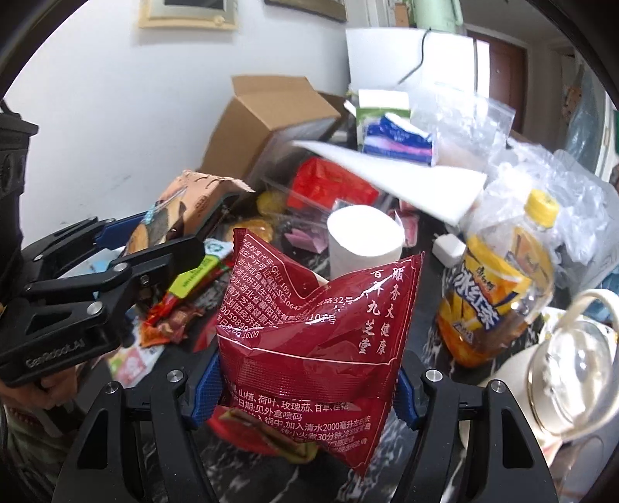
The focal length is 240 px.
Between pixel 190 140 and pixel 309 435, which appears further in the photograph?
pixel 190 140

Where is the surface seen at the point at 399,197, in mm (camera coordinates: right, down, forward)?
(110, -78, 254)

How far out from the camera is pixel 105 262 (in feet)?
0.908

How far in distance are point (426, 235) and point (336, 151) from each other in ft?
0.700

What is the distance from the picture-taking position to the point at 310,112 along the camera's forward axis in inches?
14.04

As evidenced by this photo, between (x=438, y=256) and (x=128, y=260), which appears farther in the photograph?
(x=438, y=256)

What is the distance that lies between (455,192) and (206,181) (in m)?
0.312

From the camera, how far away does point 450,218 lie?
0.714 ft

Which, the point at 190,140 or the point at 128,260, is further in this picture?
the point at 190,140

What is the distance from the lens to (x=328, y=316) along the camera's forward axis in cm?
7.9

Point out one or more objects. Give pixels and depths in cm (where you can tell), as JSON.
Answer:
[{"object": "open cardboard box", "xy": [267, 124], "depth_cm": 28.1}, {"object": "black marbled desk", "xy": [430, 348], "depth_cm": 24.3}, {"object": "tissue pack", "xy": [399, 139], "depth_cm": 37.7}, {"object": "basket", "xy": [240, 437], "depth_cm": 15.2}, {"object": "cracker pack", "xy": [182, 209], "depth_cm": 11.6}, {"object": "white kettle", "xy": [561, 372]}]

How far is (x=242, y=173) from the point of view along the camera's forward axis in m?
0.352

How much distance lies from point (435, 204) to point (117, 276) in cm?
28.9

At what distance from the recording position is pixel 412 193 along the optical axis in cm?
25.6

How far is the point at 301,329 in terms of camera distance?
78 mm

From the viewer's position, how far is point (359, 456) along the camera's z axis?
0.075 metres

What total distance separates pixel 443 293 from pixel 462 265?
0.118 meters

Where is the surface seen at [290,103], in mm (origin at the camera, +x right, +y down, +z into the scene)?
(-23, -270, 334)
